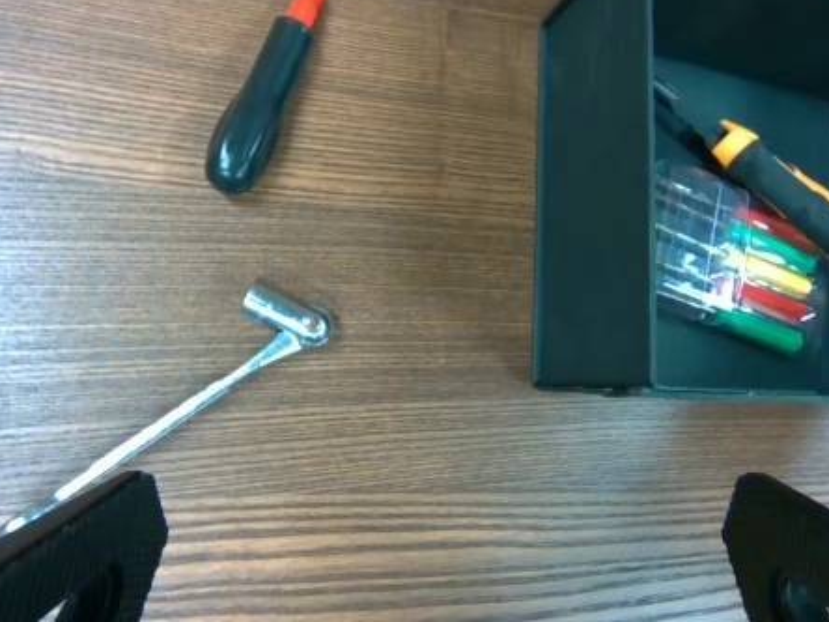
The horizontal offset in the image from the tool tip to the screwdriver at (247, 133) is 7.6 cm left.
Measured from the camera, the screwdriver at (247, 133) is 22.7 cm away.
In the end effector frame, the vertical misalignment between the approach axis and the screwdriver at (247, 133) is 2.4 cm up.
